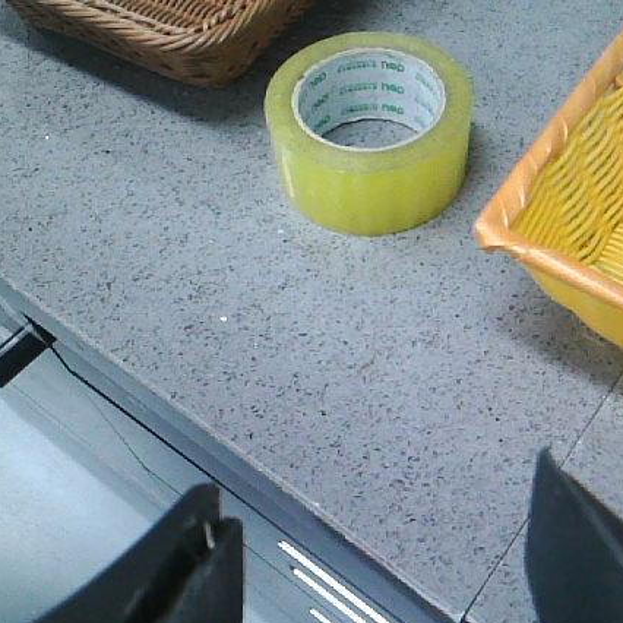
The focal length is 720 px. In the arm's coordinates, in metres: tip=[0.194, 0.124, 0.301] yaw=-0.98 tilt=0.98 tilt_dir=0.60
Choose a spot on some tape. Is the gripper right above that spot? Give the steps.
Tape: pixel (356, 76)
Spot straight below the gripper: below the image
Offset right in the image ≈ -0.011 m
Offset up in the image ≈ 0.323 m
Image right, in the arm's axes = (cos(yaw), sin(yaw)) = (cos(-0.98), sin(-0.98)) = (0.557, -0.830)
Image up, in the arm's axes = (-sin(yaw), cos(yaw)) = (0.830, 0.557)
Move = offset right × image right + offset up × image up = -0.011 × (0.557, -0.830) + 0.323 × (0.830, 0.557) = (0.262, 0.189) m
Goal = tip + move = (0.194, 0.124) + (0.262, 0.189) = (0.456, 0.313) m
Length of the move = √(0.262² + 0.189²) = 0.323 m
Lined up (within 0.02 m)? 0.323 ≥ 0.02, so no
